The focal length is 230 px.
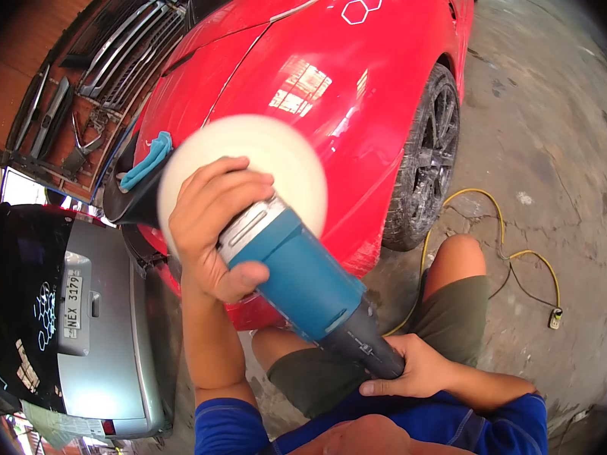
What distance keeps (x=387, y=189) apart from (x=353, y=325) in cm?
30.0

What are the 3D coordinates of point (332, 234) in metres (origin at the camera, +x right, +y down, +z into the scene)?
(0.054, 0.012, 0.434)

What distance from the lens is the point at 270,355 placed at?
23.97 inches

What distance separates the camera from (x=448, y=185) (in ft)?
2.833

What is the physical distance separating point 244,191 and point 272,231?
0.140 feet

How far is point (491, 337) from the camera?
2.033 ft

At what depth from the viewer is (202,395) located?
27.9 centimetres

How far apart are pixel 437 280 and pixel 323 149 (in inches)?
14.63

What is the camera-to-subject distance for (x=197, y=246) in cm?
17.7

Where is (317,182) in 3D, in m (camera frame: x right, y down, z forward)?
(0.020, -0.063, 0.326)

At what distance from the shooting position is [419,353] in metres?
0.237

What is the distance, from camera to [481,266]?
0.397m

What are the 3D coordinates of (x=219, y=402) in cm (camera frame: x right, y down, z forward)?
(-12.7, 26.2, 26.1)

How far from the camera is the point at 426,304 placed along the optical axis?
46.2 cm

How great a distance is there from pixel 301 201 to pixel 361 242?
230 millimetres

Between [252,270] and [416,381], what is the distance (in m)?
0.244

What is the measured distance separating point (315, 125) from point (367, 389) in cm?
44.8

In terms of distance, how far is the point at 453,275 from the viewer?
41.6 centimetres
